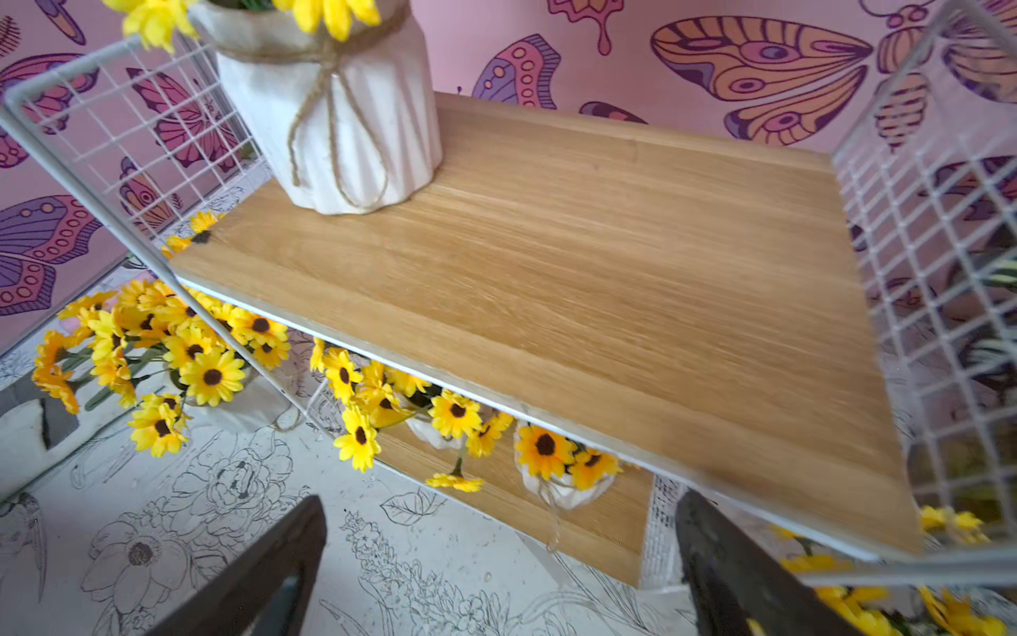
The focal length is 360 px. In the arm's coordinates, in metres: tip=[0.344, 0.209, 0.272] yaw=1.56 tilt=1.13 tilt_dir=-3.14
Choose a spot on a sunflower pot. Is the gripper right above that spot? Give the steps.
Sunflower pot: pixel (379, 131)
Where the gripper would land: (513, 583)
Error right in the image: about -0.053 m
Error up in the image: about 0.137 m
Image right, in the arm's axes = (cos(yaw), sin(yaw)) = (cos(1.56), sin(1.56)) = (0.011, 1.000)
Image up, in the arm's axes = (-sin(yaw), cos(yaw)) = (-1.000, 0.011)
Move = error right * image right + error up * image up = -0.053 * (0.011, 1.000) + 0.137 * (-1.000, 0.011) = (-0.138, -0.051) m
Target = tip + move = (0.344, 0.209) + (-0.138, -0.051) = (0.206, 0.158) m
Length of the move = sqrt((-0.138)^2 + (-0.051)^2) = 0.147 m
Lined up (within 0.02 m)? 0.147 >= 0.02, so no
